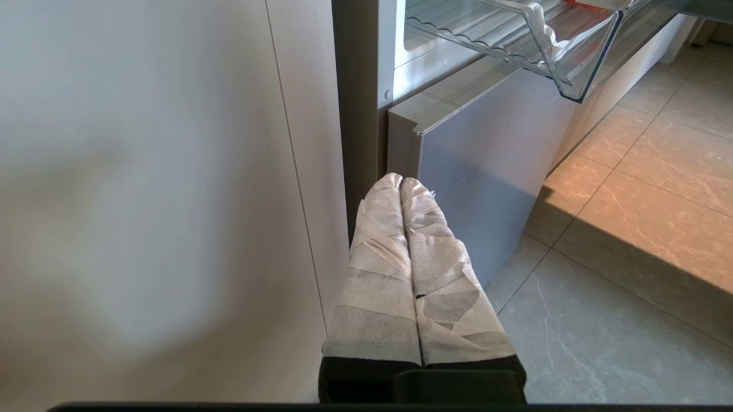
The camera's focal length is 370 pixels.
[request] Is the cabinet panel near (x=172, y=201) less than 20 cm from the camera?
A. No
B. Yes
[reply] A
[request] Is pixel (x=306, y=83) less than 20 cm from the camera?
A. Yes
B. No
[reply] B
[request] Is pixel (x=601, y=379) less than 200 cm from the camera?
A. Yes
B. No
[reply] A
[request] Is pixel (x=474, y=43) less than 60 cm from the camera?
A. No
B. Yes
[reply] B
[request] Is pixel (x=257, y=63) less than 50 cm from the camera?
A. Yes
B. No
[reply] A
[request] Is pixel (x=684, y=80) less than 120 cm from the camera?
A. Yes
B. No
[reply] B
